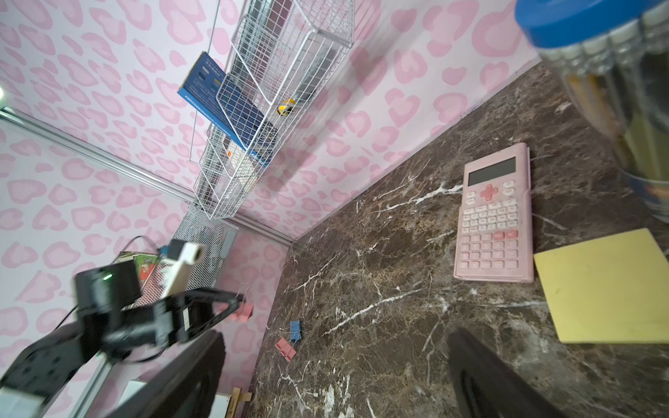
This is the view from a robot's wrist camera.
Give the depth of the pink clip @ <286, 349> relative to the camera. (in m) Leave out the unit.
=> 0.576
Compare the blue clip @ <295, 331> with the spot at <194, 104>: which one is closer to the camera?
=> spot at <194, 104>
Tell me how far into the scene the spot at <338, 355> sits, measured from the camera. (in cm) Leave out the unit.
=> 44.4
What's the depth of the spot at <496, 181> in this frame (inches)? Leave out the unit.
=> 11.8
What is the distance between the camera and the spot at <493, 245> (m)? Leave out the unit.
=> 0.268
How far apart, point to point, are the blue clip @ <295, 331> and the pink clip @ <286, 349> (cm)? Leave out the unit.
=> 4.5
